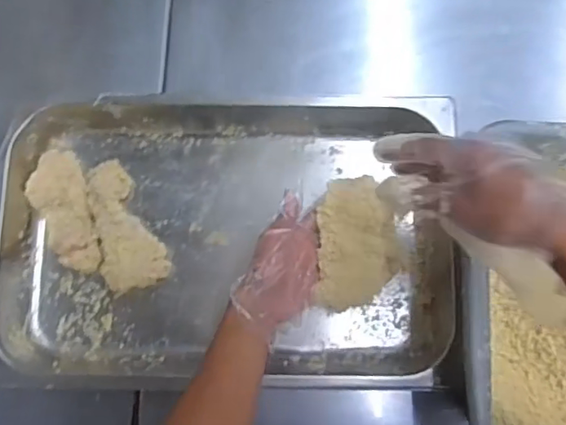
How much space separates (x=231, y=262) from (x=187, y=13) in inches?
13.35

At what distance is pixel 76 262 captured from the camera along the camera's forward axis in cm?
62.3

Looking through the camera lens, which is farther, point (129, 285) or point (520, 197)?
point (129, 285)

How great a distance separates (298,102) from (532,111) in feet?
1.033

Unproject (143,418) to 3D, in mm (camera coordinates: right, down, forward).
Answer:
(-162, 239, 633)

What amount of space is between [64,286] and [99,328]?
0.068 metres

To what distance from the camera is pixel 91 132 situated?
2.204ft

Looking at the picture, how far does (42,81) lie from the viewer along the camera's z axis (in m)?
0.718

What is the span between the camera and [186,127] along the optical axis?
2.218ft

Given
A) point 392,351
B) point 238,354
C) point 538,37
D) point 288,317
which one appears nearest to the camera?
point 238,354

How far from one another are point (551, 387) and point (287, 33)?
0.523 m

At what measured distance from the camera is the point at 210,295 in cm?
64.8

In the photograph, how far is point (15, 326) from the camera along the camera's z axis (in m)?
0.616

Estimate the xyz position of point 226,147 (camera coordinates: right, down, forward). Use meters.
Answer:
(-0.071, -0.082, 0.671)

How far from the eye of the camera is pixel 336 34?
700 millimetres

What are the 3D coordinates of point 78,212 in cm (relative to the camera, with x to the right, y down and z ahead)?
(-24.5, 0.0, 64.6)

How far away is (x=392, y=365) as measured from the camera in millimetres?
612

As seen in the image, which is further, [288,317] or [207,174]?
[207,174]

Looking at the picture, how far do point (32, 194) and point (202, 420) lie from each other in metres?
0.347

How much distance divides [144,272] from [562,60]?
0.591 m

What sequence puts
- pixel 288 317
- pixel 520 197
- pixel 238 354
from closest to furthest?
pixel 520 197 → pixel 238 354 → pixel 288 317

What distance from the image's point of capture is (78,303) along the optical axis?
0.646m

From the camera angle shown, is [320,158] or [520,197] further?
[320,158]
